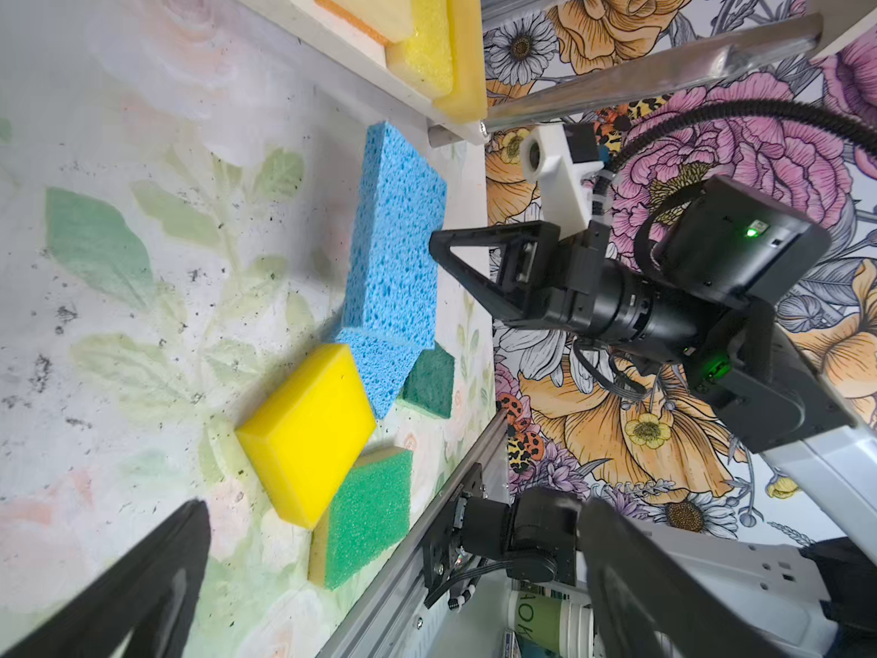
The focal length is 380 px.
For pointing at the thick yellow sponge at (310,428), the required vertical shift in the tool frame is down.
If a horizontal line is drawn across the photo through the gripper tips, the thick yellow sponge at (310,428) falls above it.
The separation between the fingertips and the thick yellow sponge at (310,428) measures 14.2 cm.
